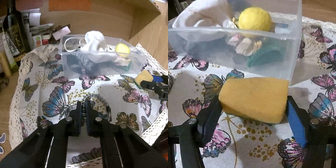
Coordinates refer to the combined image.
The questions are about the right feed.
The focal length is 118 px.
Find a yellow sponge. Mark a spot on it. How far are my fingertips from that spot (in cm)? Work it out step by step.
Where the fingertips would meet: pixel (253, 101), depth ≈ 12.9 cm
Yellow sponge: pixel (255, 97), depth ≈ 10.6 cm
Ahead = object depth - fingertip depth = 10.6 - 12.9 = -2.3 cm
Right of the fingertips ≈ 0.2 cm
Down from the fingertips ≈ -1.1 cm
Distance = sqrt(ahead^2 + right^2 + down^2) = sqrt((-2.3)^2 + 0.2^2 + (-1.1)^2) = 2.6 cm
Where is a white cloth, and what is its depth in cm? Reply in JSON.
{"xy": [206, 13], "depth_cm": 17.2}
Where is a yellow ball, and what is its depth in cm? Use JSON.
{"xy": [254, 22], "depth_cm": 15.0}
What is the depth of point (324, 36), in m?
0.216
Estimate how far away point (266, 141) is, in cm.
10.4
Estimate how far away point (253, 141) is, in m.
0.105
